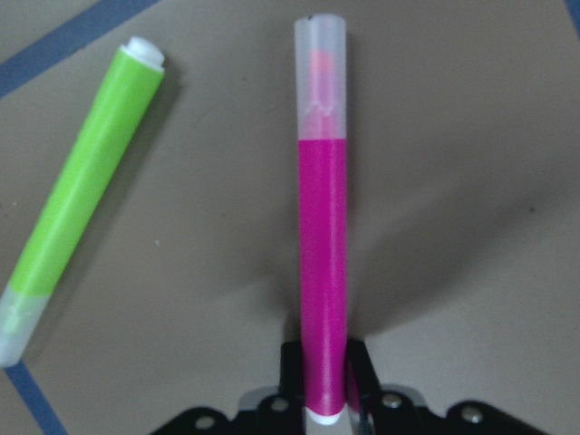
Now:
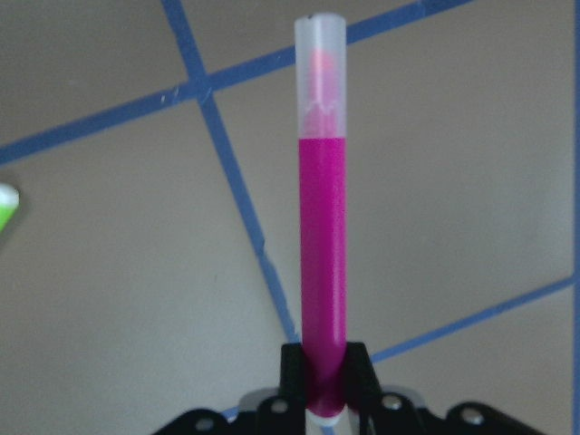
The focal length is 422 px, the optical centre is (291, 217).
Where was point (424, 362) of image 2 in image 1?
out of view
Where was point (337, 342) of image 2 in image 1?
moved
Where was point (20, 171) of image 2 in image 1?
[168, 17]
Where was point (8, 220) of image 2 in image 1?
[149, 115]
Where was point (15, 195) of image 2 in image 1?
[160, 54]
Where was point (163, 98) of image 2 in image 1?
out of view
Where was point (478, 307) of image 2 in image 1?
out of view
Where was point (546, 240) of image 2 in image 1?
out of view
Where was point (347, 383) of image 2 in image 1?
on the gripper
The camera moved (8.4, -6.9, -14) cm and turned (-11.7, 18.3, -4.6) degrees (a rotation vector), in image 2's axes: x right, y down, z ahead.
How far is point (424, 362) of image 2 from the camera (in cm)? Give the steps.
Match in image 1: out of view, so can't triangulate
Depth by eye ≈ 35.3 cm
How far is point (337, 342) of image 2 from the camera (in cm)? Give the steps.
Match in image 1: it moved, so can't triangulate
Depth by eye ≈ 13.7 cm
